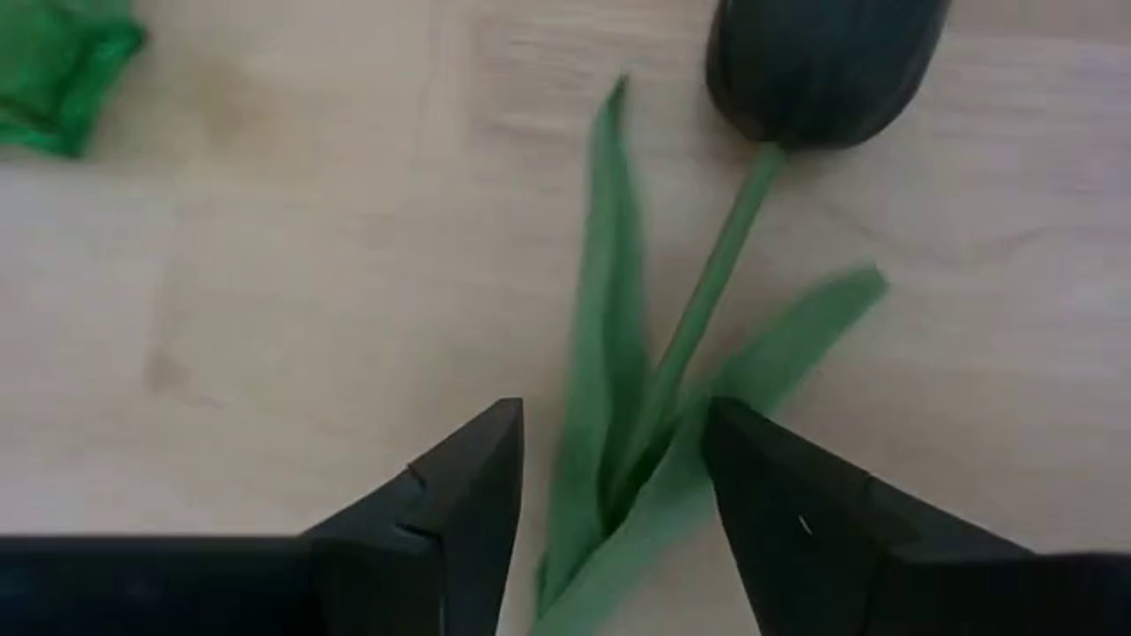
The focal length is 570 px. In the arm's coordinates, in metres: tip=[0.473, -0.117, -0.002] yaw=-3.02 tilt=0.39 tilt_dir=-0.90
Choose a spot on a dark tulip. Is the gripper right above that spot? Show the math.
Dark tulip: pixel (826, 64)
Spot straight below the gripper: (623, 418)
Error right in the image: about 0.031 m
Error up in the image: about 0.055 m
Image right, in the arm's axes = (cos(yaw), sin(yaw)) = (cos(-3.02), sin(-3.02)) = (-0.993, -0.121)
Image up, in the arm's axes = (-sin(yaw), cos(yaw)) = (0.121, -0.993)
Move = error right * image right + error up * image up = 0.031 * (-0.993, -0.121) + 0.055 * (0.121, -0.993) = (-0.024, -0.058) m
New position = tip + move = (0.473, -0.117) + (-0.024, -0.058) = (0.449, -0.175) m
Distance to move = sqrt((-0.024)^2 + (-0.058)^2) = 0.063 m
Lined up (within 0.02 m)? 0.063 >= 0.02, so no
